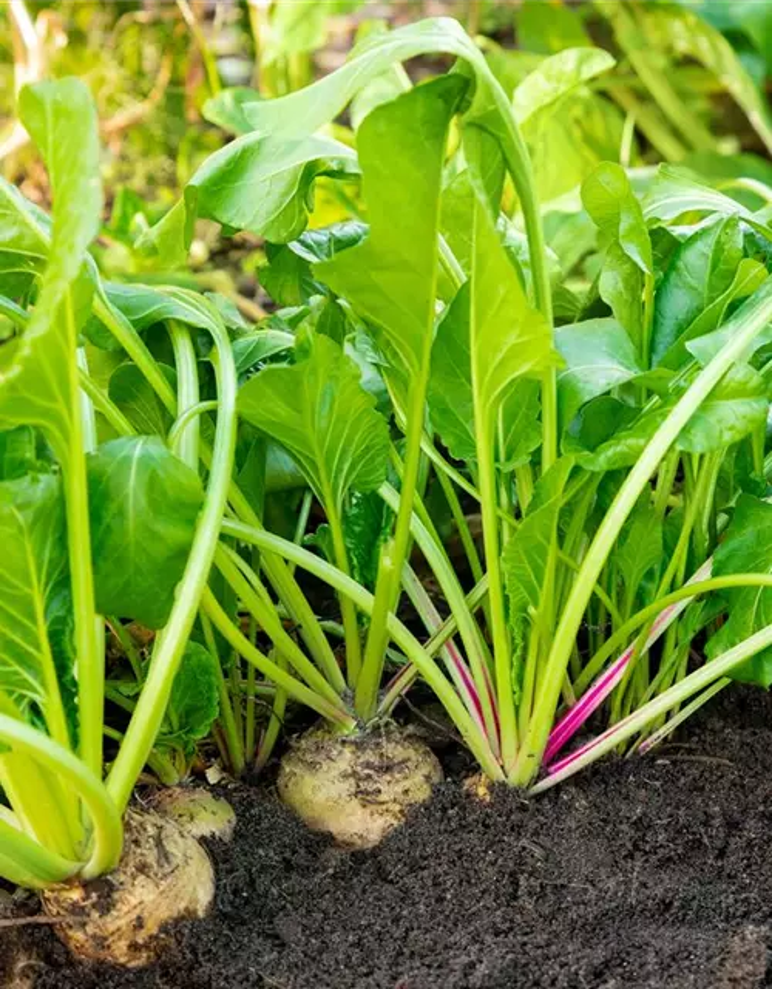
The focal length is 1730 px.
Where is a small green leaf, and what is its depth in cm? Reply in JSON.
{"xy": [141, 526], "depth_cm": 98.4}
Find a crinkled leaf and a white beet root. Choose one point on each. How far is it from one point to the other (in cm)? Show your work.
Crinkled leaf: at (400, 224), depth ≈ 96.2 cm
White beet root: at (136, 895), depth ≈ 103.0 cm
Offset in the image plane ≈ 41.8 cm
Depth offset = 103.0 − 96.2 = 6.8 cm
Straight-line distance = √(offset in the image plane² + depth offset²) = √(41.8² + 6.8²) = 42.3 cm
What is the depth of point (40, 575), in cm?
97.6
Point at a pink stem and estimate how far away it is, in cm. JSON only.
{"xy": [612, 679], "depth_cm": 116.4}
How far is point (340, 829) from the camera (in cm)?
115.4
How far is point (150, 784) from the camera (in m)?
1.161
